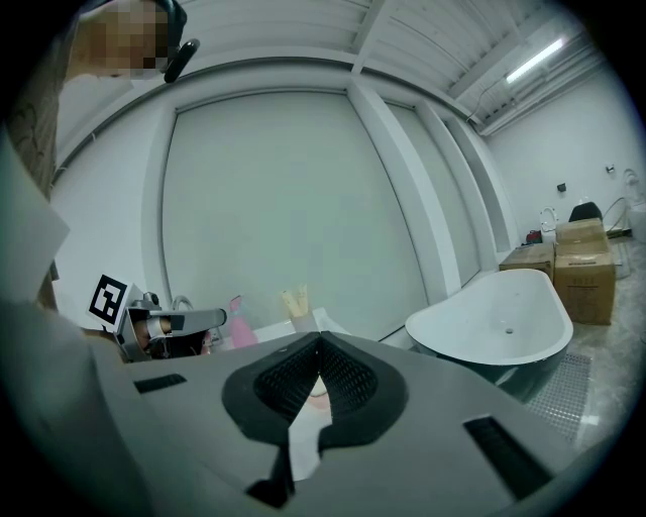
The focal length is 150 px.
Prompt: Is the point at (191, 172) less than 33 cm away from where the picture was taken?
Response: no

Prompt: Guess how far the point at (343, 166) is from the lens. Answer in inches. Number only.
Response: 39.3

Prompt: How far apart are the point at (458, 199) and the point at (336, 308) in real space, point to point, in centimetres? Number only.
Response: 172.3

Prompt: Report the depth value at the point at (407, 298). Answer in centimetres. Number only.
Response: 99.5

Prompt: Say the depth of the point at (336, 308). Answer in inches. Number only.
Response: 34.1

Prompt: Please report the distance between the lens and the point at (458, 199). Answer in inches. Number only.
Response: 50.3

